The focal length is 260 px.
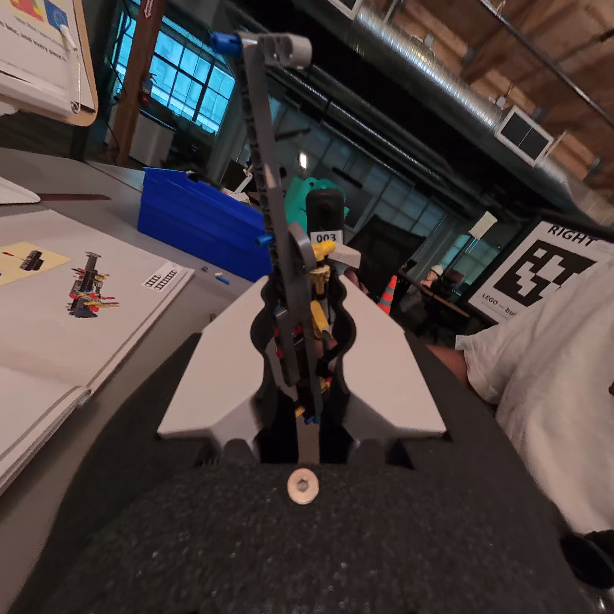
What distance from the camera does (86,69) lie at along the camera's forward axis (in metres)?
0.346

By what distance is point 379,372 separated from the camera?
79 mm

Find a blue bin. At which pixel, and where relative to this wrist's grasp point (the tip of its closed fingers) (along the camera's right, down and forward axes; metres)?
(199, 219), offset (-0.184, -0.135, 0.287)

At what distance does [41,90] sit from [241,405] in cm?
43.3

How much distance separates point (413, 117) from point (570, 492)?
5729 millimetres

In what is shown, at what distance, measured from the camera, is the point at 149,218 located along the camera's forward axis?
43.3cm

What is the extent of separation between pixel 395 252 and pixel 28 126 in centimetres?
436.3

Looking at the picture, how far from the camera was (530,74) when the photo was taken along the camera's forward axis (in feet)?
10.343

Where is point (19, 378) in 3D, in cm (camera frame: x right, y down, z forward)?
(-16.9, 4.2, 15.2)

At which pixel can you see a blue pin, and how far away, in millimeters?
(226, 43), 90 millimeters

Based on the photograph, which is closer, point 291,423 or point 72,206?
point 291,423

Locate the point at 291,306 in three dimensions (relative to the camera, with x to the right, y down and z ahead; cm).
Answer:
(-0.8, 0.0, 13.4)

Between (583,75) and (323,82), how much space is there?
3.733m

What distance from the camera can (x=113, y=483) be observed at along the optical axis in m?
0.053

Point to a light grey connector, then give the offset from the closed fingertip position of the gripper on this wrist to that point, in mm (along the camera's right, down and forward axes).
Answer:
[286, 50], offset (-7, -74, -64)

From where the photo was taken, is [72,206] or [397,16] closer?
[72,206]

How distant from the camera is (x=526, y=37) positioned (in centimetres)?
219.4

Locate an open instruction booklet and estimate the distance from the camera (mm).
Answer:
(83,315), 226 mm

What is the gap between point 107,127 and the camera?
4.208 meters

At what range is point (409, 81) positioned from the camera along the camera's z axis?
307.7 cm

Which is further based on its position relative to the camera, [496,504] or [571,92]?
[571,92]
